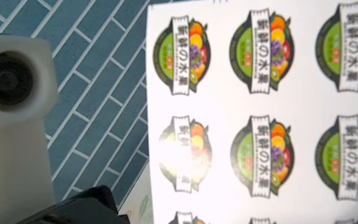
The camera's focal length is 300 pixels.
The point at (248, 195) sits 8.7 centimetres from the camera.
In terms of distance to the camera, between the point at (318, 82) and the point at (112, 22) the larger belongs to the point at (112, 22).
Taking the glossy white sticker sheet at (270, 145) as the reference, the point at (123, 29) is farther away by 59.3 centimetres.
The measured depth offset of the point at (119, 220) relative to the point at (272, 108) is 4.3 centimetres.
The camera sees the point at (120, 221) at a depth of 12.7 centimetres.
